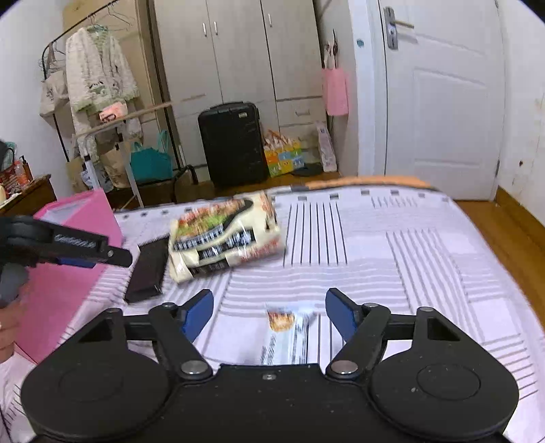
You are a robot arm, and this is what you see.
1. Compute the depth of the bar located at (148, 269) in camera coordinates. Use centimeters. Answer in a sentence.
The range from the camera to the bar located at (148, 269) is 29.7 cm.
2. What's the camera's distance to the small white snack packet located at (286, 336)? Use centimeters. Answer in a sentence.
The distance from the camera to the small white snack packet located at (286, 336) is 21.1 cm.
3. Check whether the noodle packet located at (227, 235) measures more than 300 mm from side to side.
no
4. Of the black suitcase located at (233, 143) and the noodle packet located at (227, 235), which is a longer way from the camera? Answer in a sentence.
Between the black suitcase located at (233, 143) and the noodle packet located at (227, 235), the one lying at greater depth is the black suitcase.
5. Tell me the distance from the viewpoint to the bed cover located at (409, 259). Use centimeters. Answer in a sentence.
Looking through the camera, the bed cover located at (409, 259) is about 26.2 cm away.
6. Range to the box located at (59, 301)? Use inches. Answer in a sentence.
Relative to the camera, the box located at (59, 301) sits at a depth of 9.5 in.
